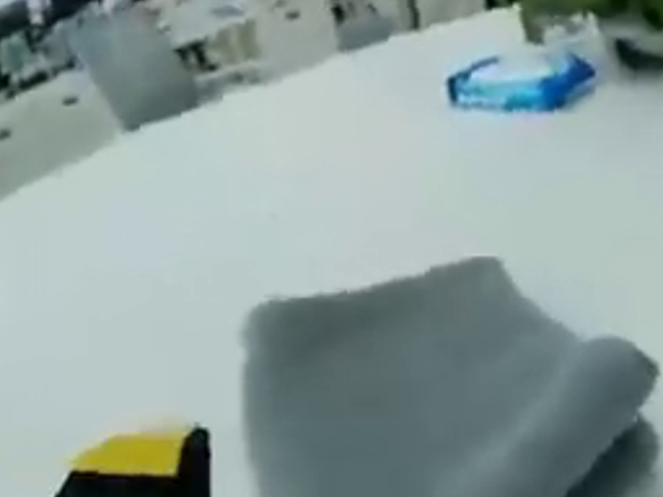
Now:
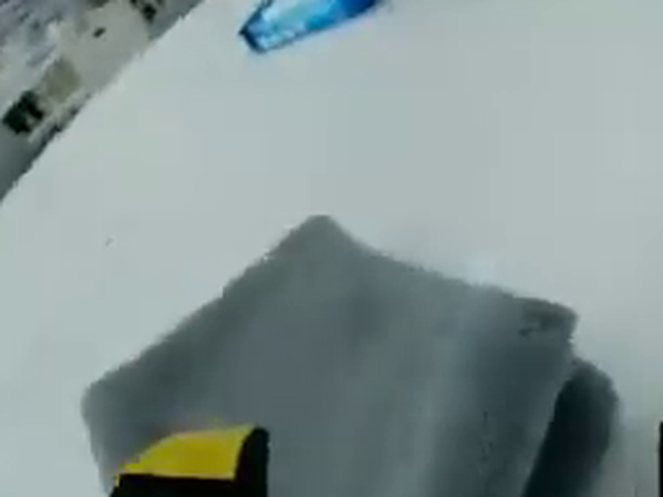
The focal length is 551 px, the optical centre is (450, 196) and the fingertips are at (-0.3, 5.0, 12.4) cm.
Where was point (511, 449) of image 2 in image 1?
[582, 448]
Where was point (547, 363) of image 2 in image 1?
[634, 394]
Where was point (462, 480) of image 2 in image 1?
[544, 456]
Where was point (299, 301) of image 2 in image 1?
[460, 307]
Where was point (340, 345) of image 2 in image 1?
[480, 347]
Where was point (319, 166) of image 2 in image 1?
[488, 217]
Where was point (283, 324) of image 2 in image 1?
[442, 319]
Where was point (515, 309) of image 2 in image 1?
[624, 349]
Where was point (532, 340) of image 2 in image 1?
[631, 370]
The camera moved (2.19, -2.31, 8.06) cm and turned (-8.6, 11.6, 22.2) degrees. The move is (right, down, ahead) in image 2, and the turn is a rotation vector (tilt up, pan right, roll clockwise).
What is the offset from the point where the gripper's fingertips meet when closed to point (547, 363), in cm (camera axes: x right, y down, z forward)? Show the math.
Same point in image 1: (634, 394)
Lens distortion: significant, but it mostly cancels in the depth
Without the rotation = (634, 394) rotated by (8.6, -11.6, -22.2) degrees = (555, 243)
Shift in y = 243 − 363 = -120 px
Pixels from centre = 243 − 196 = 47 px
Depth = (focal length × move down − pixels from centre × move ahead) ÷ shift = (551 × (-2.31) − 47 × 8.06) ÷ (-120) = (-1272.81 − 378.82) ÷ (-120) = -1651.63 ÷ (-120) = 13.8 cm
Right of the camera ≈ 2.6 cm
Down from the camera ≈ 4.4 cm
Offset = (right, down, depth) − fingertips = (2.6, 4.4, 13.8) − (-0.3, 5.0, 12.4) = (2.9, -0.6, 1.4) cm
Between the fingers? maybe
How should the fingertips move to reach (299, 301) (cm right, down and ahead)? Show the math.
Same point in image 1: (460, 307)
Lens distortion: too large to triangulate
Depth by eye ≈ 21.5 cm
Right of the camera ≈ -6.1 cm
Down from the camera ≈ 4.3 cm
Offset = (right, down, depth) − fingertips = (-6.1, 4.3, 21.5) − (-0.3, 5.0, 12.4) = (-5.8, -0.7, 9.1) cm
Between the fingers? no
